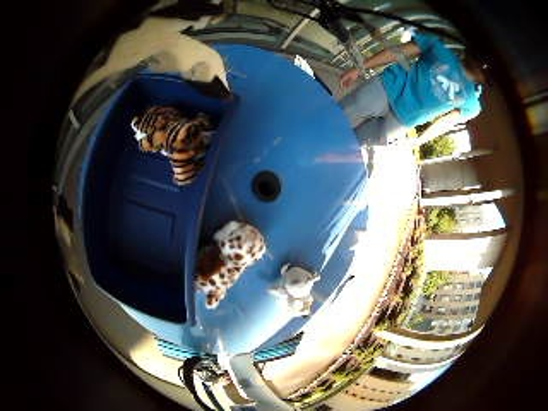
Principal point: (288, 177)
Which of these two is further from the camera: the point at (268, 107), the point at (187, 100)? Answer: The point at (268, 107).
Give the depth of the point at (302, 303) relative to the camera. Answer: 24.7 centimetres.
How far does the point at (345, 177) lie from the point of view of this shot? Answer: 46.5 centimetres.
